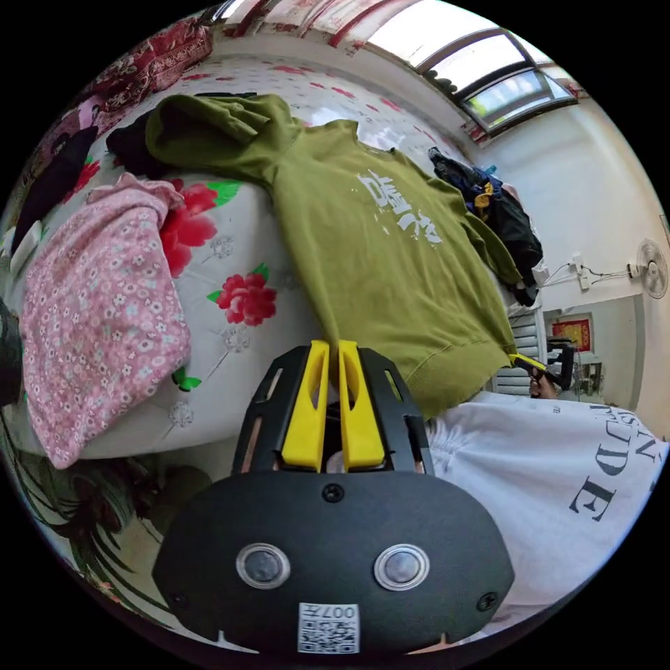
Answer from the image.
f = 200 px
Depth reading at point <271, 276>, in mm? Just the number. 339
For my depth test, please say which of point <440, 296> and point <188, 367> is the farther object. point <440, 296>
So how far is point <440, 296> from point <243, 366>, in mm? Just the number. 529
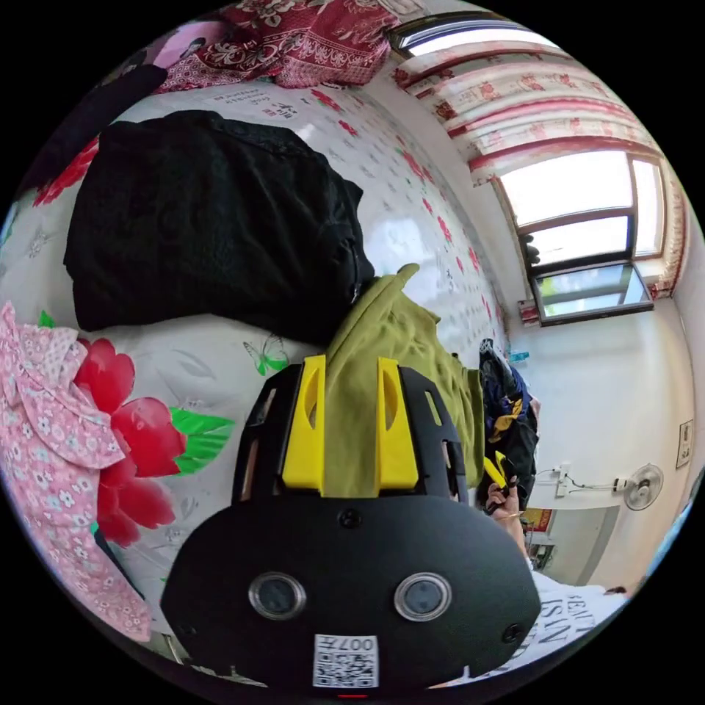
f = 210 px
Depth reading at point <200, 264>, in mm? Just the number. 168
For my depth test, please say which of point <252, 250> and point <479, 278> is the farther object. point <479, 278>
So how far is point <241, 252> from point <252, 250>, in mm? Just the number. 14
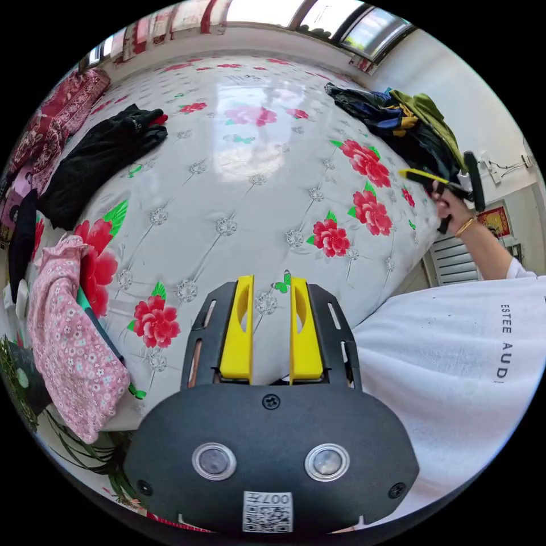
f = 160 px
Depth reading at point <318, 143>, in mm? Just the number. 410
For my depth test, please say which of point <372, 277> and point <152, 388> is the farther object. point <372, 277>
So how far is point <216, 144> from point <372, 277>, in mm? Just the number. 549
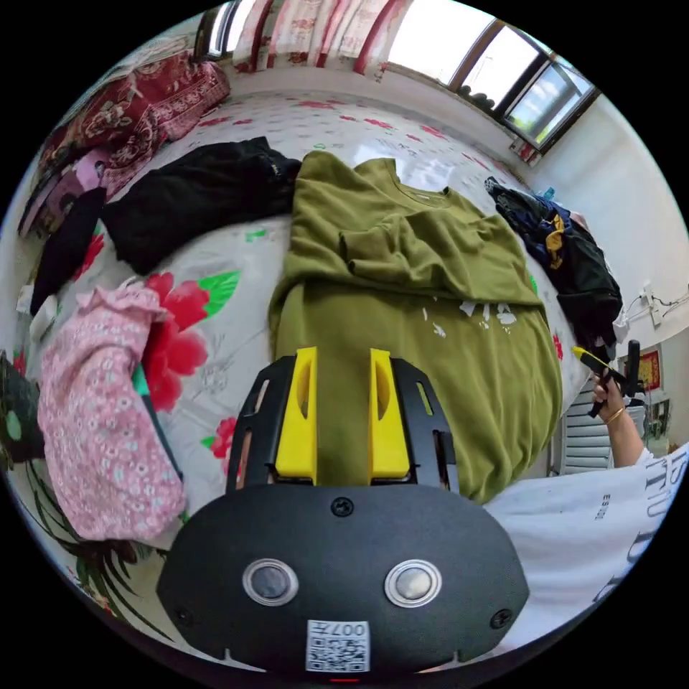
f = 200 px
Depth reading at point <401, 294>, in mm? Just the number. 354
For my depth test, please say which of point <209, 469> and point <251, 194> is the farther object. point <251, 194>
So how far is point <459, 288> from point <209, 469>, in mm? Just the number. 530
